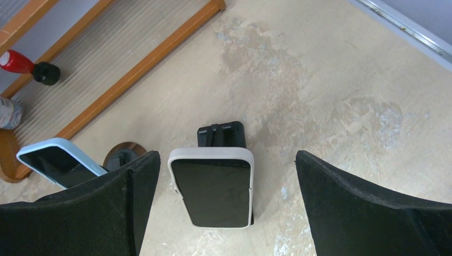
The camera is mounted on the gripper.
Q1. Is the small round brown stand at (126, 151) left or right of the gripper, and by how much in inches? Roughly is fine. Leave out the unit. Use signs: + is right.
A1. -7

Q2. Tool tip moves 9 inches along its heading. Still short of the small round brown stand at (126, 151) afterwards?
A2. no

